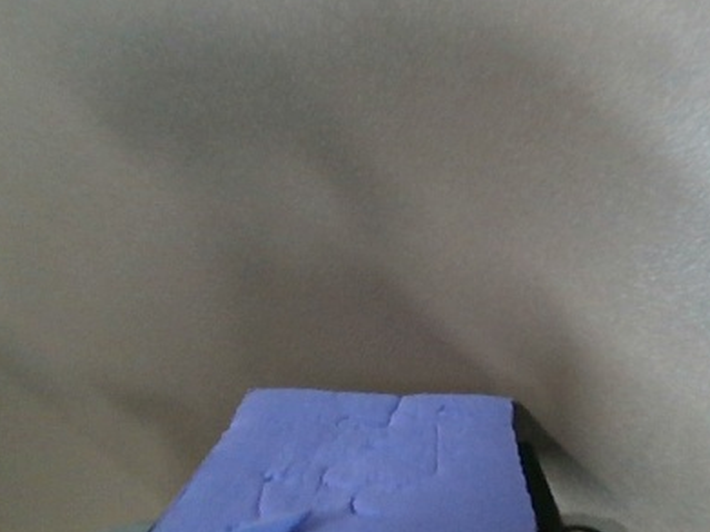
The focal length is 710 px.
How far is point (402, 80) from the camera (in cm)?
15.3
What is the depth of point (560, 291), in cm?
15.4
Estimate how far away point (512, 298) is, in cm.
15.6
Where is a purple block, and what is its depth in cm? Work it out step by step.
Position in the image: (345, 520)
Endpoints: (162, 518), (532, 518)
Span in the image = 532 - 162 = 370 px
Actual span: about 6.1 cm
Distance from the camera = focal length * actual span / span in the image = 710 * 6.1 / 370 = 11.7 cm
